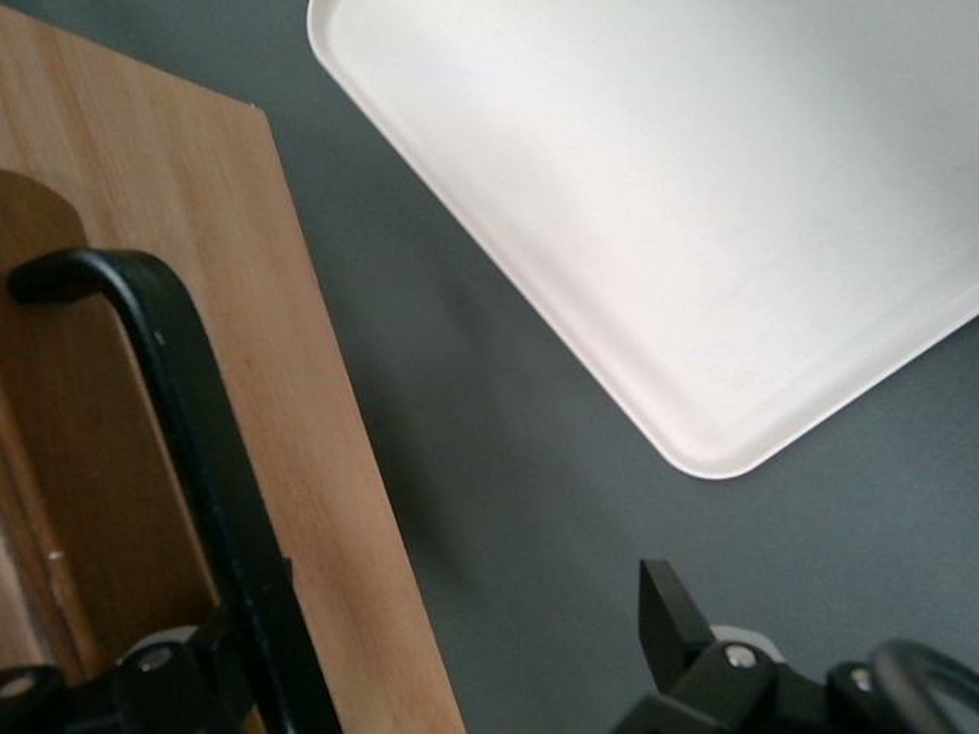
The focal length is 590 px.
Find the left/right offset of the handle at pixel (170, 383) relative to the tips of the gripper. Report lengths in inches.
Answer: 1.8 left
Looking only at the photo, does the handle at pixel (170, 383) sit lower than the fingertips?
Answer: no
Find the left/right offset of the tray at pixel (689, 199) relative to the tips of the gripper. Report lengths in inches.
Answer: 4.5 right
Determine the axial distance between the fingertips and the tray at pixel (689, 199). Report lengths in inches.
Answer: 7.2
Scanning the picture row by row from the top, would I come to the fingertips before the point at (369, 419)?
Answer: no
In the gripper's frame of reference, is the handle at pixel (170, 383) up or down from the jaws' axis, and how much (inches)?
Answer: 2.3 up
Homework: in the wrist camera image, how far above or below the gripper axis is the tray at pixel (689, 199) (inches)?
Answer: 4.8 up
